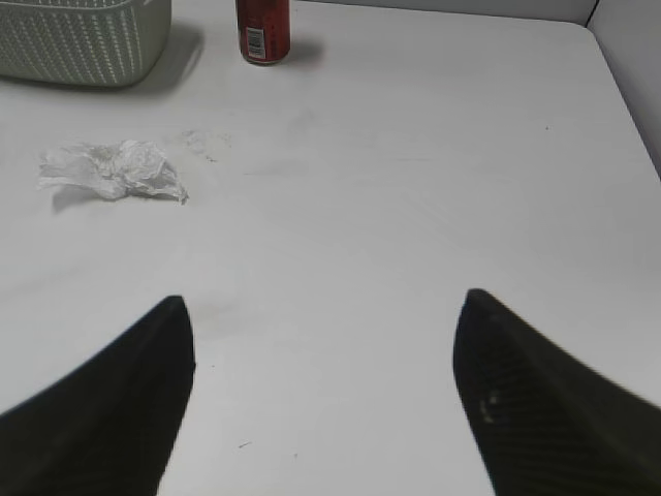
The left/right gap between the gripper fingers and the ragged wad measures 171 millimetres left.
The approach-axis offset between the TCP and the ragged wad is 310 millimetres.
